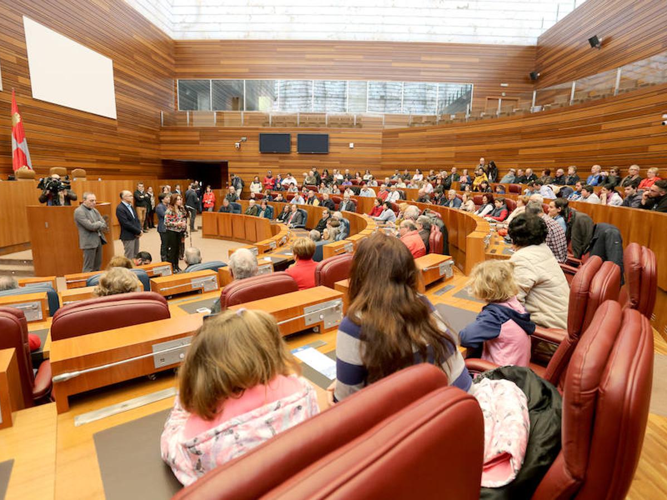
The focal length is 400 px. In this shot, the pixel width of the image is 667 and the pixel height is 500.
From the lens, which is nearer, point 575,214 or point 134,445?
point 134,445

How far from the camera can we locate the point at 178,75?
53.9ft

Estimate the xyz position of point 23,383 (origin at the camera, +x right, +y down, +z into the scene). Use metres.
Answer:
(-1.31, 0.56, 1.69)

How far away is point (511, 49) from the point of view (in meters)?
15.3

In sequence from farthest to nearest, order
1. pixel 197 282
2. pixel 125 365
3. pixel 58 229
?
pixel 58 229, pixel 197 282, pixel 125 365

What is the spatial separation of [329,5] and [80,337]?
1744cm

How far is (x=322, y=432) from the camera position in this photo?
0.61m

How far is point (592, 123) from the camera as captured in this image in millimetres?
9070

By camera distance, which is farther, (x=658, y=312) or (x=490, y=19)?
(x=490, y=19)

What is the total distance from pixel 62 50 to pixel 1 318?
11727mm

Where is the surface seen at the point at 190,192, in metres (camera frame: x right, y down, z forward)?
(-4.48, -1.80, 12.46)

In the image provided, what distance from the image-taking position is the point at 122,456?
1.14 meters

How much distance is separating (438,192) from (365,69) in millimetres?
8231

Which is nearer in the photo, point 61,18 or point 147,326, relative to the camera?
point 147,326

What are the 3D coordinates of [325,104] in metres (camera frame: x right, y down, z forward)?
(-0.31, -6.07, 16.51)

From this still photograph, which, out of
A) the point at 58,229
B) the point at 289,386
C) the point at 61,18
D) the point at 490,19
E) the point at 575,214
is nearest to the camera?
the point at 289,386

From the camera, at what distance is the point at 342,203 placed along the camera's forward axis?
10.7 meters

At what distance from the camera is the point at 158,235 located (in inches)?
436

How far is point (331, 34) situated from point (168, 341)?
1700 centimetres

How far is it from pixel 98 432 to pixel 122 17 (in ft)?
49.7

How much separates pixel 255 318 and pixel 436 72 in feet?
55.5

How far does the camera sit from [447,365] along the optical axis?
4.11ft

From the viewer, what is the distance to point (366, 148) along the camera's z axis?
1588cm
